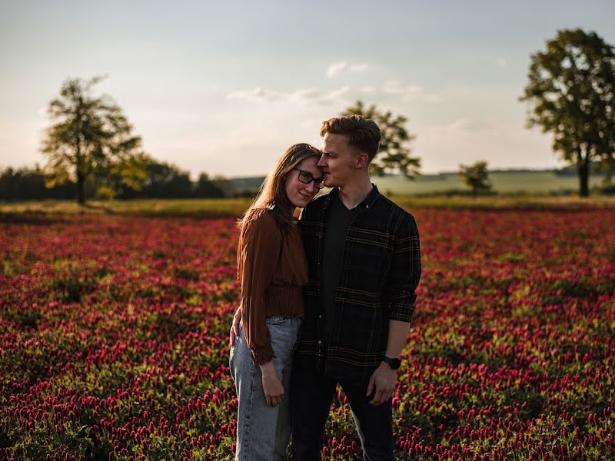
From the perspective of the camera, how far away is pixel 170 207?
44.0 metres

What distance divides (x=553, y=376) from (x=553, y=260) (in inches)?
334

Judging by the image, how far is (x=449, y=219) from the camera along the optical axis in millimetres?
27164

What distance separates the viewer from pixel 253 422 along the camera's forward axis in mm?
3049

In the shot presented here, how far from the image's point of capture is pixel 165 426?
4.48 meters

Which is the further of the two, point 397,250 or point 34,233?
point 34,233

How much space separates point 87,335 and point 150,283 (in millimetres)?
3231

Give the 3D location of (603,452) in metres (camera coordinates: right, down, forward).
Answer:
(2.61, 1.95, 4.04)

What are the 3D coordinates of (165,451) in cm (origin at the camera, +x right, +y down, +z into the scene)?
(-125, 195, 418)

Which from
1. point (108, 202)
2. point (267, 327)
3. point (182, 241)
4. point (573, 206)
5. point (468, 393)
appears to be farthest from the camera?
point (108, 202)

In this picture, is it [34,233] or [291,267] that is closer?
[291,267]

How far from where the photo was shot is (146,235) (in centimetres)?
2055

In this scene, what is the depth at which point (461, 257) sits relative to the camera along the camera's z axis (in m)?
13.9

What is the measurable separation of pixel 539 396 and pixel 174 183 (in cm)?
7947

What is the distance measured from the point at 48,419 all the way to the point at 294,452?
269 centimetres

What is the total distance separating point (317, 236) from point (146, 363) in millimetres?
3778

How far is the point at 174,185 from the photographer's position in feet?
259

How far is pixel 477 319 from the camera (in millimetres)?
7829

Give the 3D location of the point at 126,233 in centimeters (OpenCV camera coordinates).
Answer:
(-817, 16, 2142)

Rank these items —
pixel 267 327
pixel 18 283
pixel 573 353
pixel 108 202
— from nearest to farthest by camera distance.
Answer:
pixel 267 327 < pixel 573 353 < pixel 18 283 < pixel 108 202

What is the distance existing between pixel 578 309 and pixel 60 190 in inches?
3071

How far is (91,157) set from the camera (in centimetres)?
5615

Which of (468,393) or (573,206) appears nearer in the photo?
(468,393)
